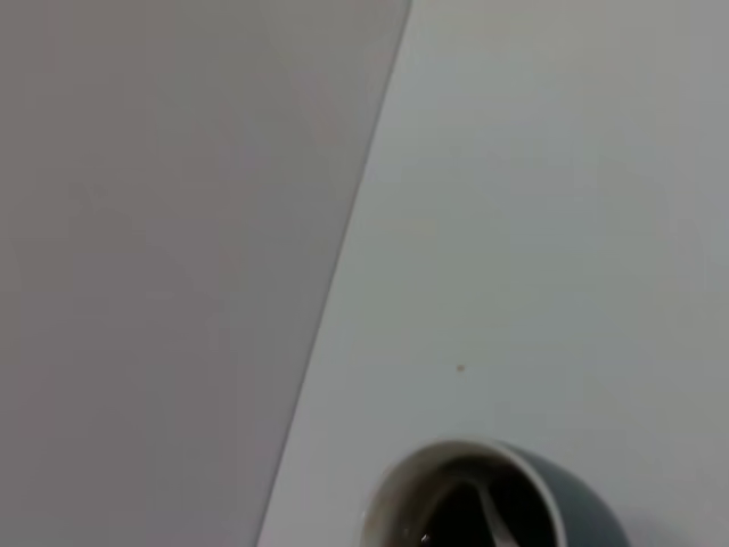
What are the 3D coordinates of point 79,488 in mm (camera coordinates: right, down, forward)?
(-122, 93, 308)

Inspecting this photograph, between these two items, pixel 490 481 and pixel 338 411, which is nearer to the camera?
pixel 490 481

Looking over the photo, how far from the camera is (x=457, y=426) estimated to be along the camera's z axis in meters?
0.357

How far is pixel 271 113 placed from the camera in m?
0.413

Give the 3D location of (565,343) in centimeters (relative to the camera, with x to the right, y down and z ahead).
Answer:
(10.3, 3.3, 34.6)

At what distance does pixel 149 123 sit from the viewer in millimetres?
338

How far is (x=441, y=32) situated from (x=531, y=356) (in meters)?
0.262

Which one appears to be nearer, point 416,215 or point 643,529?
point 643,529

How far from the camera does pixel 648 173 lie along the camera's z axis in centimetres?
36.2

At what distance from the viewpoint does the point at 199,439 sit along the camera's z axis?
0.369 metres

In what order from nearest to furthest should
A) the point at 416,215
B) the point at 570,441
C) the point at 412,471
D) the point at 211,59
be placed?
the point at 412,471, the point at 570,441, the point at 211,59, the point at 416,215

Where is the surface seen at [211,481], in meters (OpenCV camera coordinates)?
(-0.078, 0.110, 0.375)

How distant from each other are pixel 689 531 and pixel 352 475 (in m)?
0.169

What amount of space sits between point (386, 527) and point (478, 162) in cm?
23.8

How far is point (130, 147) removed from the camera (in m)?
0.328

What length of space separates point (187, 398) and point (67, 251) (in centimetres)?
10.2

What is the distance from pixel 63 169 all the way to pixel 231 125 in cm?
11.0

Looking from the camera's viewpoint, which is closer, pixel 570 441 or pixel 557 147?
pixel 570 441

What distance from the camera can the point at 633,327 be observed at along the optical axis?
0.331m

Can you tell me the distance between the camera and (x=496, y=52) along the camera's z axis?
46.0 centimetres

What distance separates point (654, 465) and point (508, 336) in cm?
9.4

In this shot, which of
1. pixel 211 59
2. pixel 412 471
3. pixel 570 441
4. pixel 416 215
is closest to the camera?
pixel 412 471

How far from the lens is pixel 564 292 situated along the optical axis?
0.358 meters
